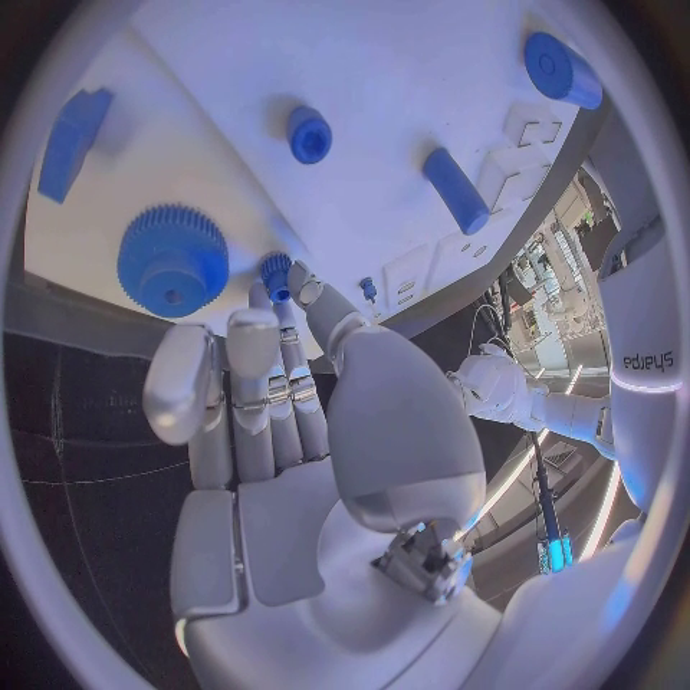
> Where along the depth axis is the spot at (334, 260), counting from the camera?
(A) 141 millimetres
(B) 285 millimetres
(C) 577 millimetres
A
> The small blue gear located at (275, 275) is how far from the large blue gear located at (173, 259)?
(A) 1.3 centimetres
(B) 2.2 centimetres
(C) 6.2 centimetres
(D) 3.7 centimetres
C
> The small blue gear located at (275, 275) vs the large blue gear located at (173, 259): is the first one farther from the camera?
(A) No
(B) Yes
B
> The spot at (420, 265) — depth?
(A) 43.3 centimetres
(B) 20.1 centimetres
B
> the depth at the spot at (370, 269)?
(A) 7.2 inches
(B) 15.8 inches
A
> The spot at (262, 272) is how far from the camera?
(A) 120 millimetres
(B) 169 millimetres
A
